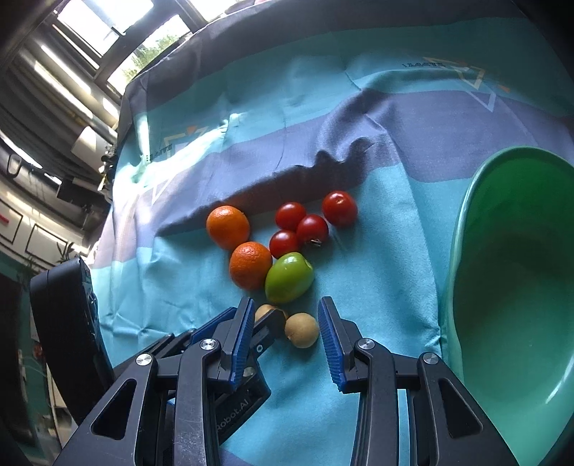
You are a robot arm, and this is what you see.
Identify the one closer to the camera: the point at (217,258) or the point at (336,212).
point at (336,212)
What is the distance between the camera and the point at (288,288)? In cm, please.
16.5
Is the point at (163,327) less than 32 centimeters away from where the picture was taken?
yes
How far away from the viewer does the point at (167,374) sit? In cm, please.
6.2
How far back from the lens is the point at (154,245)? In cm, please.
25.8
